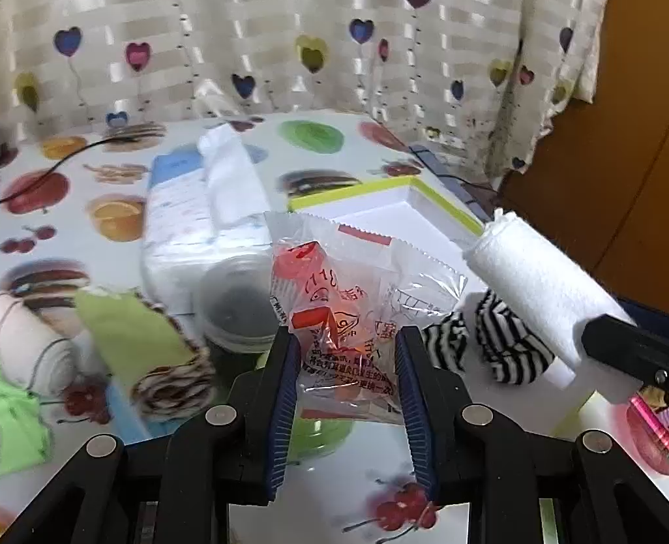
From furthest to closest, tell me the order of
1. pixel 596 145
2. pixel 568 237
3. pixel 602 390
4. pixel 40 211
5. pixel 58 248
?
1. pixel 568 237
2. pixel 596 145
3. pixel 40 211
4. pixel 58 248
5. pixel 602 390

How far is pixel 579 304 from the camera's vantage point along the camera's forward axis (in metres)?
0.139

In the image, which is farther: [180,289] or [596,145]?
[596,145]

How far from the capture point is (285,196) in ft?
1.376

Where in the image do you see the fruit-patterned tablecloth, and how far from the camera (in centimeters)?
(40, 209), 34.1 centimeters

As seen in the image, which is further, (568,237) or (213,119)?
(568,237)

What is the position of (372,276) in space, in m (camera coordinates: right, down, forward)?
(0.012, 0.002, 0.123)

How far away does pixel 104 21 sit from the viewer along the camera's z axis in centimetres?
44.5

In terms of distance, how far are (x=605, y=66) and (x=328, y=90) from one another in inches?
27.35

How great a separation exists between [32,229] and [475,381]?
42.2cm

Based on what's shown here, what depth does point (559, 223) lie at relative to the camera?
986mm

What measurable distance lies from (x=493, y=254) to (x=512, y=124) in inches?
36.60

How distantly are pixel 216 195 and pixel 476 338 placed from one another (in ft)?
0.707

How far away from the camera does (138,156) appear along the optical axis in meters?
0.437

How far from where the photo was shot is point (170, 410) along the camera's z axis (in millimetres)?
193

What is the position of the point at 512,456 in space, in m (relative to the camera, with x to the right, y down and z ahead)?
(0.033, 0.036, 0.066)

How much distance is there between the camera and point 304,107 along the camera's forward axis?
2.332ft

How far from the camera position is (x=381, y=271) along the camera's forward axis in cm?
12.4
